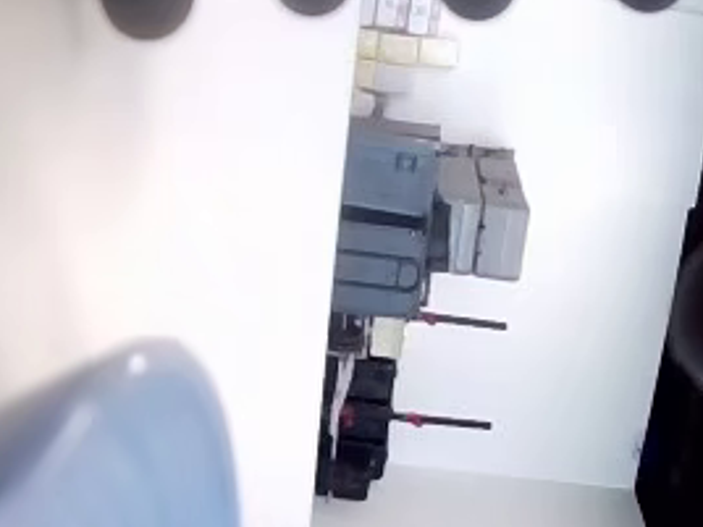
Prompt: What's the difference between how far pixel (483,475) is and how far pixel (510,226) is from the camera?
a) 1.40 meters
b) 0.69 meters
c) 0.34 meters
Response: b

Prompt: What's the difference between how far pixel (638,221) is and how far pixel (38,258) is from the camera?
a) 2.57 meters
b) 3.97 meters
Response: b

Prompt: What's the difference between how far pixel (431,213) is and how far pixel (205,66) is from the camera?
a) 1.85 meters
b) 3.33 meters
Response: b

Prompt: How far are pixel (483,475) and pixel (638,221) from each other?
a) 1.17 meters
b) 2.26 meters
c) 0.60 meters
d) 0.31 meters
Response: a

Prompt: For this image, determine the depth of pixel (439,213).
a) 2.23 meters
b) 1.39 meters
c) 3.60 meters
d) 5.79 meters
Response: c

